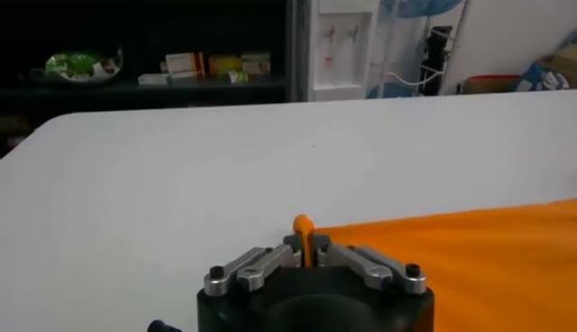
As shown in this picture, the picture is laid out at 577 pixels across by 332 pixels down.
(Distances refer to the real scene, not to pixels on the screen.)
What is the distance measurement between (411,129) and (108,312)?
0.35 metres

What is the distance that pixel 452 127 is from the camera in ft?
1.22

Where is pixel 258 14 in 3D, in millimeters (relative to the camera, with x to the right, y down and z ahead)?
(-148, -758, 1442)

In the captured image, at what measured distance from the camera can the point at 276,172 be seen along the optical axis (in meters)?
0.30

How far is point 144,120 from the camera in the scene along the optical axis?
0.39 metres

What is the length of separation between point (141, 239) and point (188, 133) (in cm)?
16.3

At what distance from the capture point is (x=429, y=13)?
1266mm

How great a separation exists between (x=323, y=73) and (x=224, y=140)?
1100 millimetres

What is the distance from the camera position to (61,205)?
0.26 meters

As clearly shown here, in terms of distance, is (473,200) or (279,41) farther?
(279,41)

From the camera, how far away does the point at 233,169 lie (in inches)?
11.90

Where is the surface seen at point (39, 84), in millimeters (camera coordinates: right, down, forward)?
(-1133, -392, 1337)

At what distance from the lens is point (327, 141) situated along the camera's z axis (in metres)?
0.35

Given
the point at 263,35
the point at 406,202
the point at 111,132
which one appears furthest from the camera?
the point at 263,35

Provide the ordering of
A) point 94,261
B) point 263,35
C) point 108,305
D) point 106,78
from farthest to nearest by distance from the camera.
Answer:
point 263,35 → point 106,78 → point 94,261 → point 108,305

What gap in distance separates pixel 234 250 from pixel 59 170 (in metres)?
0.22

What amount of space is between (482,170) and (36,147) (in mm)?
486

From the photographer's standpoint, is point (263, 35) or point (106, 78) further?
point (263, 35)

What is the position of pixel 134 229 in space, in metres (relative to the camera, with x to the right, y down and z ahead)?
(-0.124, 0.047, 0.237)

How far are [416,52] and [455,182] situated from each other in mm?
1660

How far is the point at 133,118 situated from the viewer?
15.46 inches

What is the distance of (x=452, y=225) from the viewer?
251 mm

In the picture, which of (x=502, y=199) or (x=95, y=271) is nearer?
(x=95, y=271)
